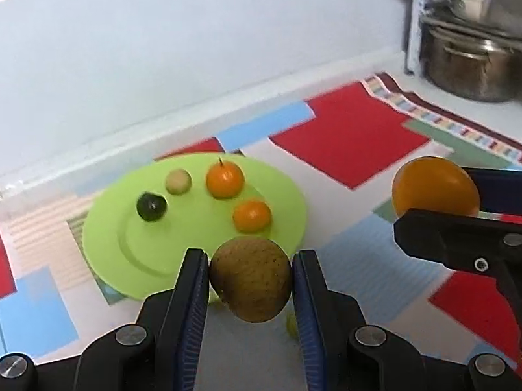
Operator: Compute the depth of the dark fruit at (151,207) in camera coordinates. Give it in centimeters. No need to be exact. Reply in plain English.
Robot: From the lens, the dark fruit at (151,207) is about 38 centimeters away.
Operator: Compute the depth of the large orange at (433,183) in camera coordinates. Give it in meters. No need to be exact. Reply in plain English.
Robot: The large orange at (433,183) has a depth from the camera of 0.13 meters.
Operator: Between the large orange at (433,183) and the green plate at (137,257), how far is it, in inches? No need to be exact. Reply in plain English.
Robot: The estimated distance from the large orange at (433,183) to the green plate at (137,257) is 11 inches.
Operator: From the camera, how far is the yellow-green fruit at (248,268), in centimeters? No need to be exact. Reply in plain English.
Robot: Looking through the camera, the yellow-green fruit at (248,268) is about 11 centimeters away.
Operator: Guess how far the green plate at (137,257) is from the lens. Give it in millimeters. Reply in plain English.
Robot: The green plate at (137,257) sits 350 millimeters from the camera.
